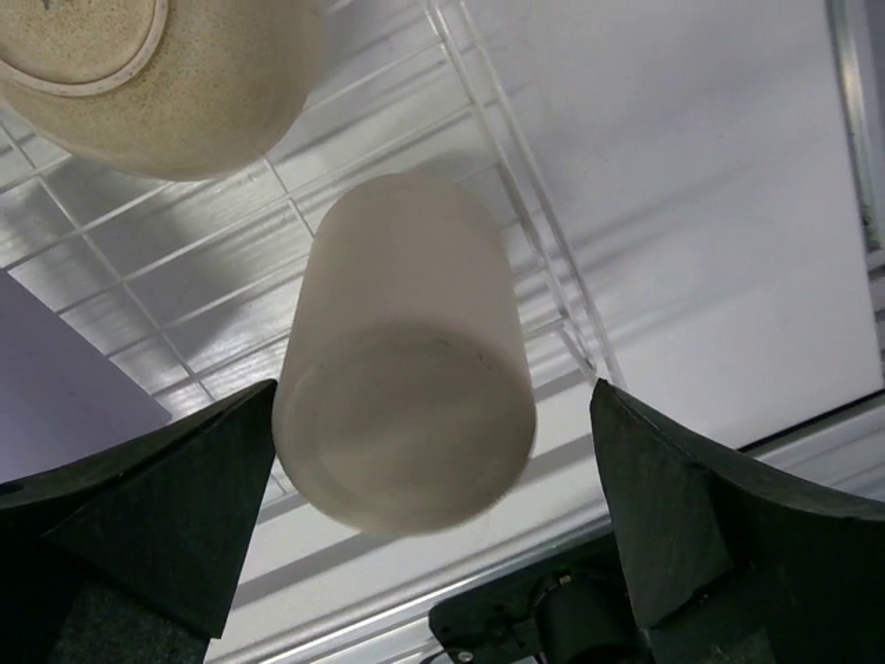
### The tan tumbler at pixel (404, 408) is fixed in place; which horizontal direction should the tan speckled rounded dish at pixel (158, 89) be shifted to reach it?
right

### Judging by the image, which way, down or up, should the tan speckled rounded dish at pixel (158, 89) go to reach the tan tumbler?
down

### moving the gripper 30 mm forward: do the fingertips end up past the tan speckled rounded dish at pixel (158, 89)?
No

